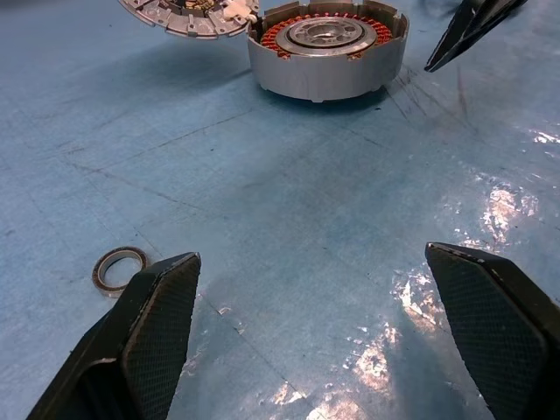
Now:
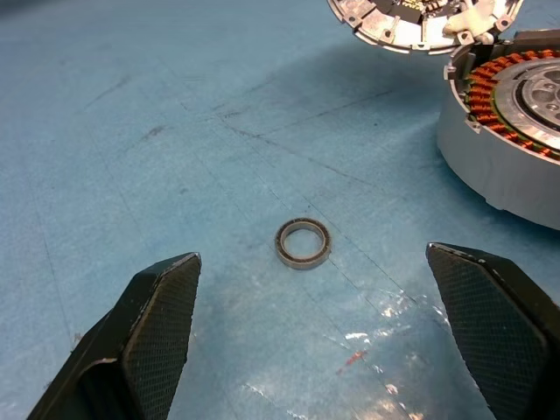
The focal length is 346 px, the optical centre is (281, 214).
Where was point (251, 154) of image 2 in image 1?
[88, 189]
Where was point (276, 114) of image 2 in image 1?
[119, 147]
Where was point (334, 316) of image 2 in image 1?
hidden
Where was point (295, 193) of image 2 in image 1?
[124, 223]
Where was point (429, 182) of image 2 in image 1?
[251, 199]
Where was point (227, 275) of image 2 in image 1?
[41, 313]
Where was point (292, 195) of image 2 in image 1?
[121, 225]
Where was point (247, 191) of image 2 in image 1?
[77, 226]
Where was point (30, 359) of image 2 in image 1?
out of view
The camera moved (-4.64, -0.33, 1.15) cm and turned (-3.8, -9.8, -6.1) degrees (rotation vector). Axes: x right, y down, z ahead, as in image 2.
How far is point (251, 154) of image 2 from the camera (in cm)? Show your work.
Match in image 1: (88, 189)
Lens distortion: small
With the camera's turn undone = (88, 189) rotated by (3.8, 9.8, 6.1) degrees = (163, 152)
Disparity in x = 163 - 251 = -88 px
Pixels from centre = 163 - 281 = -118 px
Depth = (focal length · move right - pixels from centre · move ahead) / disparity = (346 · (-4.64) - (-118) · 1.15) / (-88) = (-1605.44 - (-135.7)) / (-88) = -1469.74 / (-88) = 16.7 cm
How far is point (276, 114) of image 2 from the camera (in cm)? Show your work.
Match in image 1: (119, 147)
Lens distortion: small
With the camera's turn undone = (119, 147) rotated by (3.8, 9.8, 6.1) degrees = (193, 114)
Disparity in x = 193 - 276 = -83 px
Pixels from centre = 193 - 281 = -88 px
Depth = (focal length · move right - pixels from centre · move ahead) / disparity = (346 · (-4.64) - (-88) · 1.15) / (-83) = (-1605.44 - (-101.2)) / (-83) = -1504.24 / (-83) = 18.1 cm
